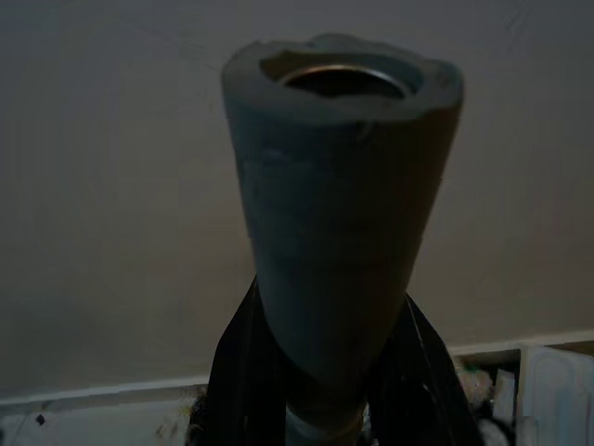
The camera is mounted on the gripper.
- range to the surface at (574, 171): 351 mm
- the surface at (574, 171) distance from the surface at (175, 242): 428 mm
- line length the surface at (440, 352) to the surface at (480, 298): 498 mm
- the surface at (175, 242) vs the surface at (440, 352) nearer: The surface at (440, 352)
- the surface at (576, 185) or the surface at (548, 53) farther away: The surface at (576, 185)
